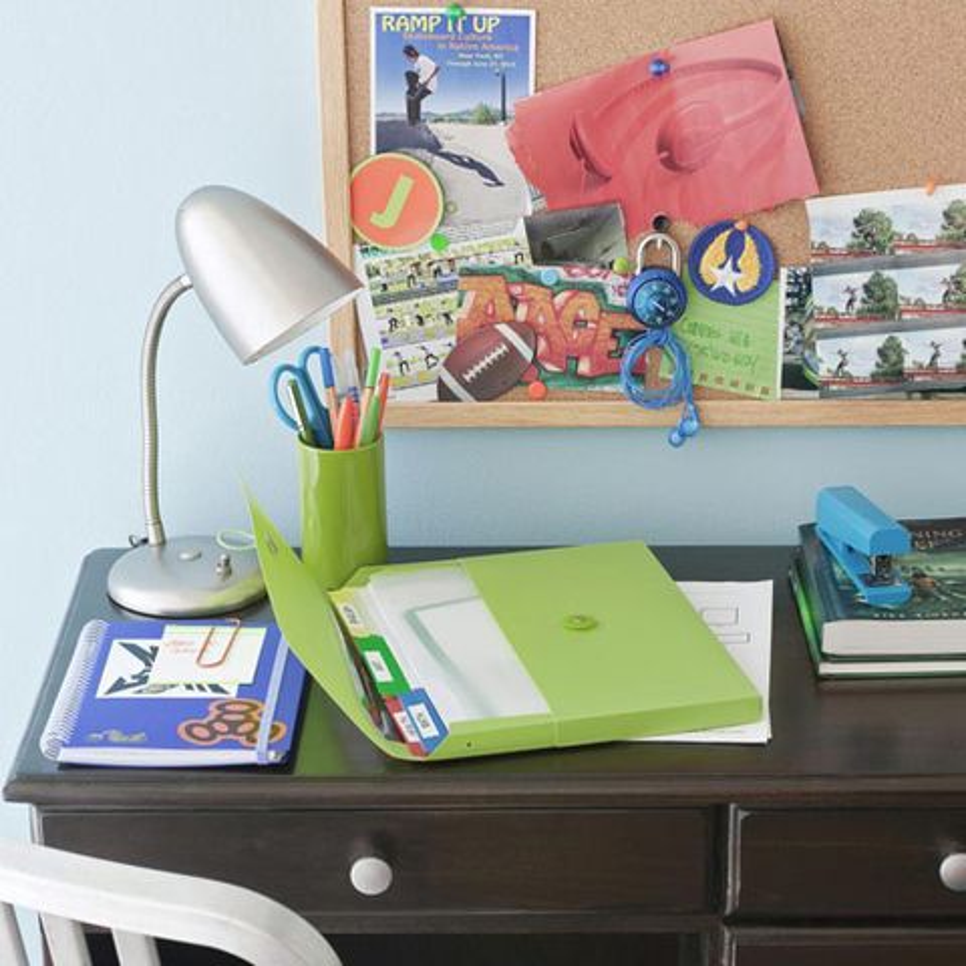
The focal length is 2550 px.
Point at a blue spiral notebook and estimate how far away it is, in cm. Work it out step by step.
Position in the image: (176, 695)
Endpoints: (55, 705), (302, 687)
Size in the image = √((302 − 55)² + (705 − 687)²) = 248 px
Actual size ≈ 17.1 cm
Depth = focal length × actual size / size in the image = 2550 × 17.1 / 248 = 175.8 cm
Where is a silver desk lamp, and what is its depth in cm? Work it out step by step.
Position in the image: (252, 323)
Endpoints: (168, 616), (264, 206)
Size in the image = √((264 − 168)² + (616 − 206)²) = 421 px
Actual size ≈ 28.5 cm
Depth = focal length × actual size / size in the image = 2550 × 28.5 / 421 = 172.6 cm
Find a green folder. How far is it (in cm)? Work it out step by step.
Position in the image: (556, 636)
Endpoints: (274, 612), (745, 677)
Size in the image = √((745 − 274)² + (677 − 612)²) = 475 px
Actual size ≈ 33.1 cm
Depth = focal length × actual size / size in the image = 2550 × 33.1 / 475 = 177.7 cm
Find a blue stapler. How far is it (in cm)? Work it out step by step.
Position in the image: (864, 544)
Endpoints: (828, 488), (900, 604)
Size in the image = √((900 − 828)² + (604 − 488)²) = 137 px
Actual size ≈ 9.8 cm
Depth = focal length × actual size / size in the image = 2550 × 9.8 / 137 = 182.4 cm
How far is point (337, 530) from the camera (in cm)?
187.7
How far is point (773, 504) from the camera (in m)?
2.040
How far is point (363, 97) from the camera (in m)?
1.908
